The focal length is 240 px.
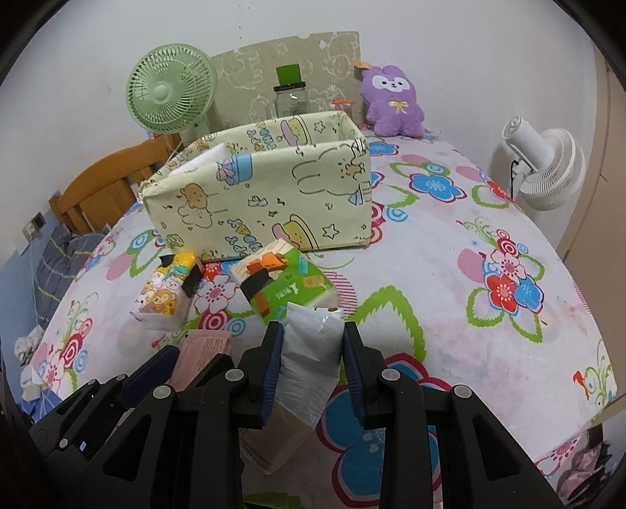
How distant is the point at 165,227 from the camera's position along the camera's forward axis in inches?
7.35

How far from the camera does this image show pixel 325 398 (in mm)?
108

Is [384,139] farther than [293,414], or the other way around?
[384,139]

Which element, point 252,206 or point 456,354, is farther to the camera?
point 252,206

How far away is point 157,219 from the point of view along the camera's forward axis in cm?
18.0

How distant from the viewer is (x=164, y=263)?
0.204m

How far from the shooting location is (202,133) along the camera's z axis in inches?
19.21

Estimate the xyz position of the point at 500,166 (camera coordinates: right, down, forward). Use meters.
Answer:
(0.659, -0.352, 0.586)

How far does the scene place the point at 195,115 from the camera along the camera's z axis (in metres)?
0.392

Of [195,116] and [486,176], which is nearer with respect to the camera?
[486,176]

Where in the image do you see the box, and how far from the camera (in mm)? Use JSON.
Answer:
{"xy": [266, 192], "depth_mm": 171}

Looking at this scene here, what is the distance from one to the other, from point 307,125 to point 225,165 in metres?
0.157

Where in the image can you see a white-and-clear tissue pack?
(309, 364)

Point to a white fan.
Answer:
[544,165]

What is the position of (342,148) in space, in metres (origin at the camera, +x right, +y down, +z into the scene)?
(0.021, -0.080, 0.147)

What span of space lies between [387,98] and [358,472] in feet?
1.969

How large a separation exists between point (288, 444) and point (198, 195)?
0.176m

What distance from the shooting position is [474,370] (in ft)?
0.391

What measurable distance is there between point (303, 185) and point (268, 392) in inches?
5.46

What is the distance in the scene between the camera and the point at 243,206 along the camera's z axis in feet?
0.584

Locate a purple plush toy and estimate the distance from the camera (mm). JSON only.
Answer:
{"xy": [391, 102], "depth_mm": 416}
